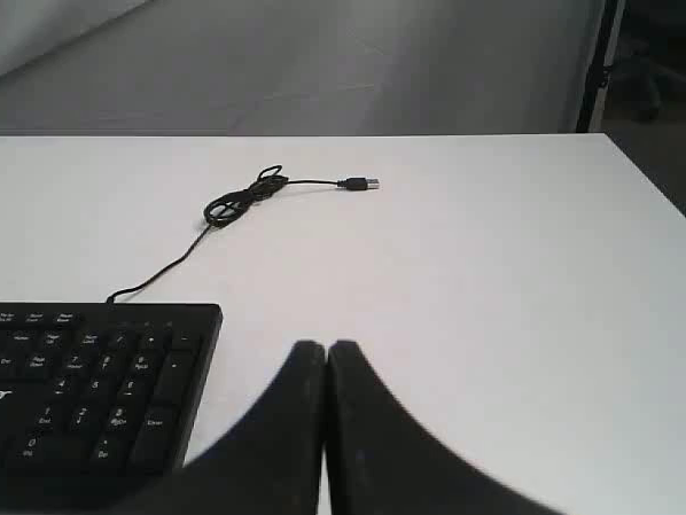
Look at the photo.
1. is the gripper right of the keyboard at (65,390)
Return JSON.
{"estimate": true}
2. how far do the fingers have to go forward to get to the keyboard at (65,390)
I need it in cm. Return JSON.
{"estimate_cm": 16.2}
